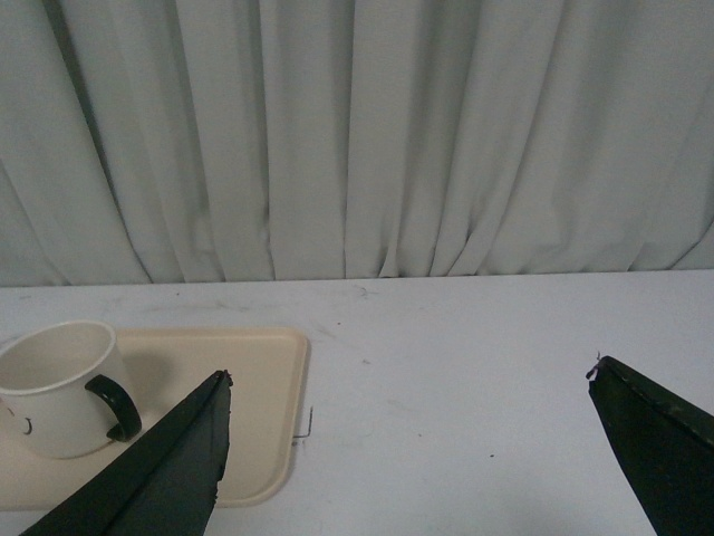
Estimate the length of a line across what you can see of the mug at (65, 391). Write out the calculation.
Real size ~ 11.7 cm
Edge pixels: (45, 329), (86, 453)
Apparent size = sqrt((86 - 45)**2 + (453 - 329)**2) = 131 px
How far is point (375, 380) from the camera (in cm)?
46.8
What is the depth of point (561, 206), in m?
0.571
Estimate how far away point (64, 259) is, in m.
0.596
